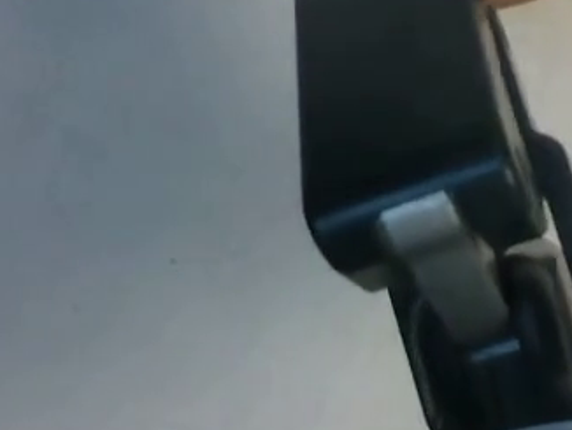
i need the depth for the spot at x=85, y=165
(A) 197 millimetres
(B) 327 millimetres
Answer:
B
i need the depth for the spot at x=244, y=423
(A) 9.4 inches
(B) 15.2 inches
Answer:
B
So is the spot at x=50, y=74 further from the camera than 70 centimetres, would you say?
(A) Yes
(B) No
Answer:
B
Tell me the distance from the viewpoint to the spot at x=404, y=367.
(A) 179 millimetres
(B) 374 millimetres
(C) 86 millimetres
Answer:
B
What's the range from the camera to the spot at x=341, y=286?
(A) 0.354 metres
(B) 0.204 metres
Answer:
A
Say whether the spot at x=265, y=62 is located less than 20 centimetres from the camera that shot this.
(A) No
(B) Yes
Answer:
A
